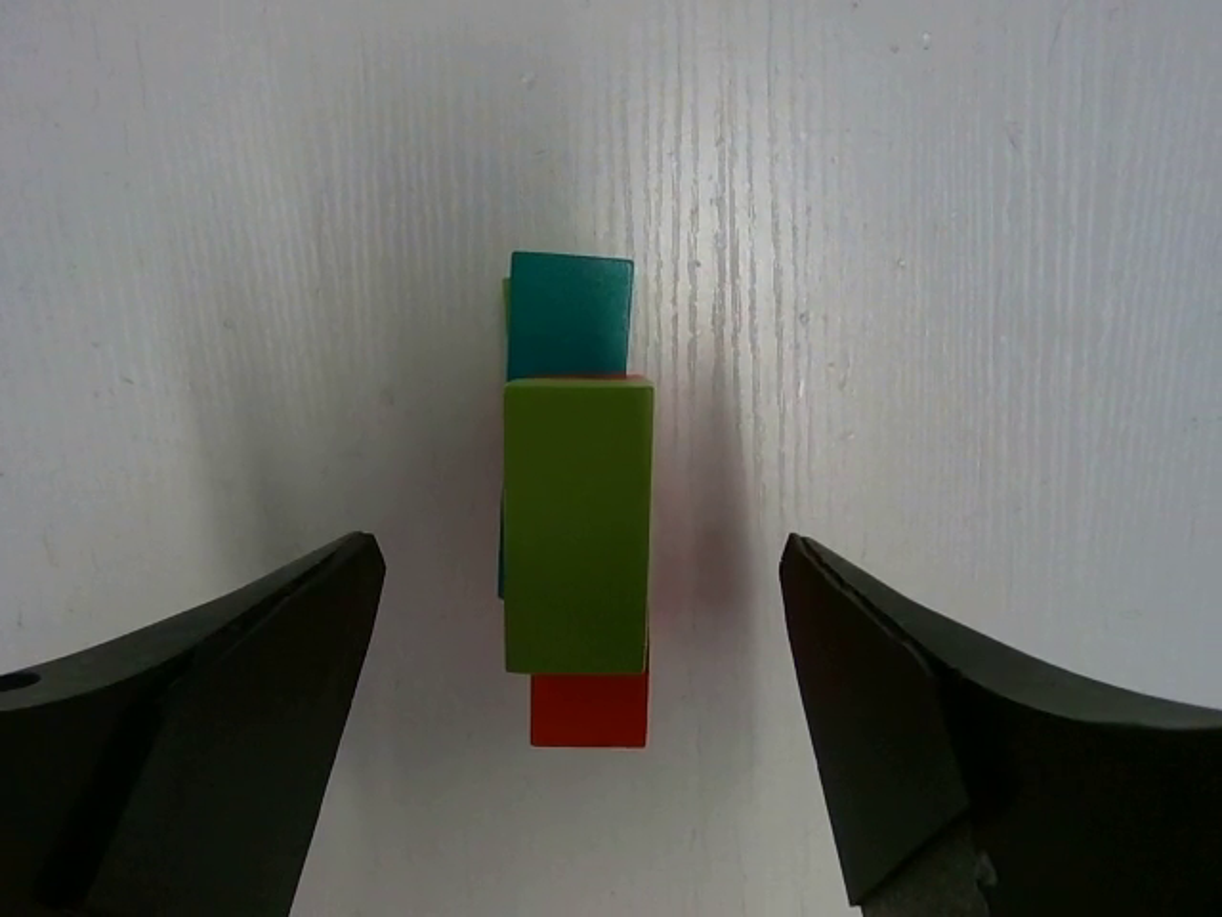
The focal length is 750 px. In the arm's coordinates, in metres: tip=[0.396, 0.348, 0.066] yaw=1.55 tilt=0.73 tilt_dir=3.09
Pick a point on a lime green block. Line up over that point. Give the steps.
Lime green block: pixel (579, 434)
Spot straight below the gripper: (579, 553)
Gap right in the picture ≈ -0.001 m
Gap up in the picture ≈ 0.027 m
Picture right, in the arm's axes = (cos(yaw), sin(yaw)) = (cos(1.55), sin(1.55)) = (0.021, 1.000)
Picture up, in the arm's axes = (-sin(yaw), cos(yaw)) = (-1.000, 0.021)
Move = gap right * picture right + gap up * picture up = -0.001 * (0.021, 1.000) + 0.027 * (-1.000, 0.021) = (-0.027, 0.000) m
Target = tip + move = (0.396, 0.348) + (-0.027, 0.000) = (0.369, 0.348) m
Length of the move = sqrt((-0.027)^2 + 0.000^2) = 0.027 m
Already lined up (within 0.02 m)? 0.027 >= 0.02, so no
